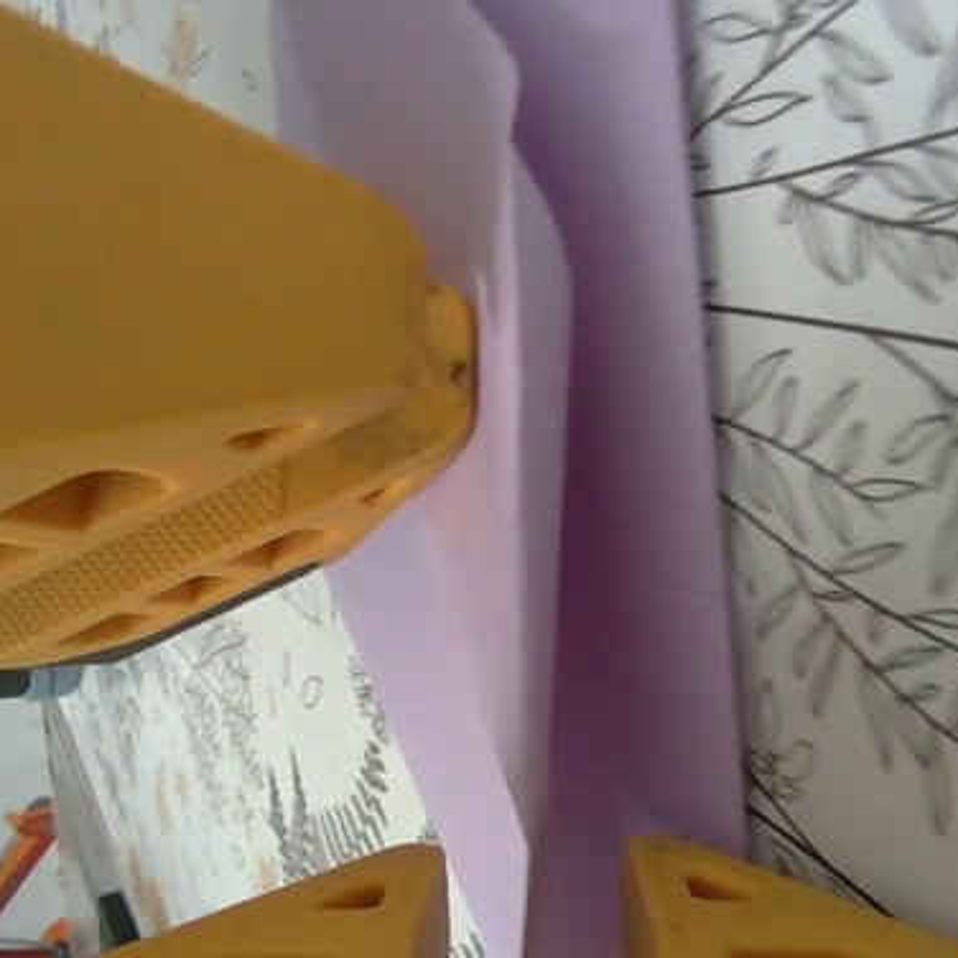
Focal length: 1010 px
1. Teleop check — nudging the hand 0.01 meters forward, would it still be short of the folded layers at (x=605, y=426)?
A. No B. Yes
B
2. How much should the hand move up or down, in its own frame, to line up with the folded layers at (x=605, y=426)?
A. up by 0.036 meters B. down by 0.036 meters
A
